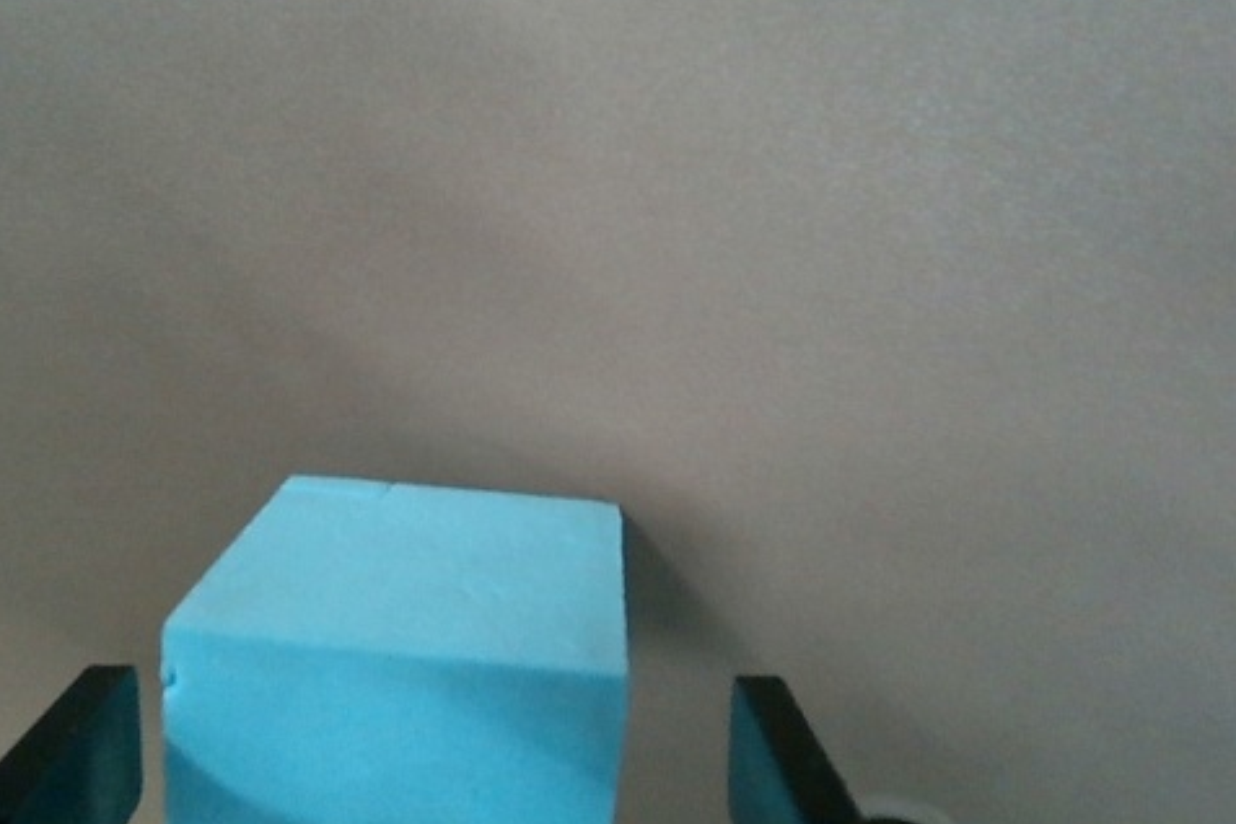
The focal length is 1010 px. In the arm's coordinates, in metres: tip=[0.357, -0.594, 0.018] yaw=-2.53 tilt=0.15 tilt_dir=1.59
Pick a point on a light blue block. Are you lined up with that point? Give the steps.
Light blue block: at (395, 737)
Where the gripper would land: (437, 725)
Offset right in the picture ≈ 0.001 m
Offset up in the picture ≈ 0.022 m
Picture right, in the arm's axes = (cos(yaw), sin(yaw)) = (cos(-2.53), sin(-2.53)) = (-0.819, -0.574)
Picture up, in the arm's axes = (-sin(yaw), cos(yaw)) = (0.574, -0.819)
Move = offset right × picture right + offset up × picture up = 0.001 × (-0.819, -0.574) + 0.022 × (0.574, -0.819) = (0.012, -0.019) m
Goal = tip + move = (0.357, -0.594) + (0.012, -0.019) = (0.369, -0.613) m
Length of the move = √(0.012² + (-0.019)²) = 0.022 m
Lined up (within 0.02 m)? 0.022 ≥ 0.02, so no
